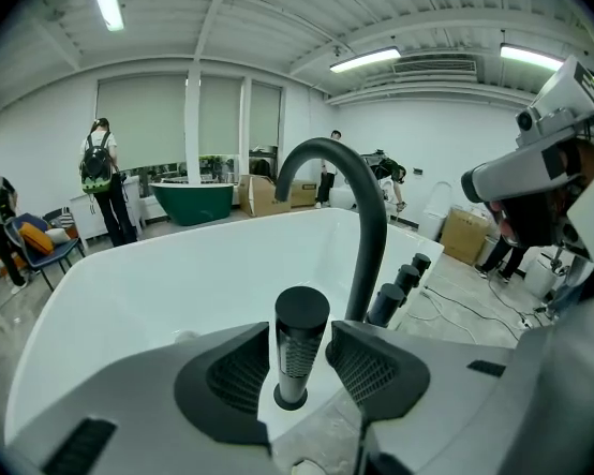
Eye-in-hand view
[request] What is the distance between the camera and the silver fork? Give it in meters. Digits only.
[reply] Not in this picture.
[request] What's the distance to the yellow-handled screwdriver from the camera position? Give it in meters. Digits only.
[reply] Can't see any yellow-handled screwdriver.
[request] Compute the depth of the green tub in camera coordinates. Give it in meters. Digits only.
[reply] 1.94
